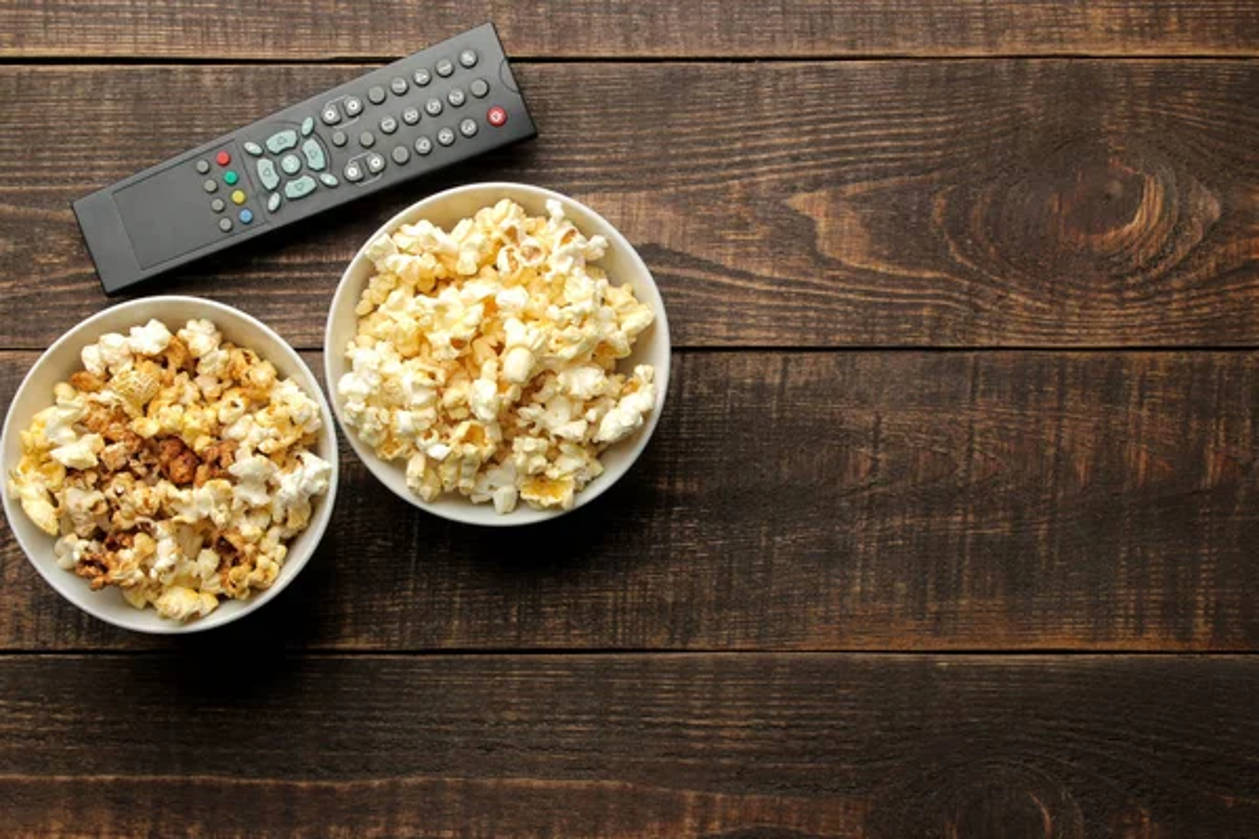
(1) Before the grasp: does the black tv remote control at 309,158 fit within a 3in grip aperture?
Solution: yes
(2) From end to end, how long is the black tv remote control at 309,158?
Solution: Best guess, 7.6in.
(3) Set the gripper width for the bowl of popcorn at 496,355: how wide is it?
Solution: About 5.6in across.
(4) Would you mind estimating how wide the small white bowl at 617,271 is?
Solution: roughly 5.6in
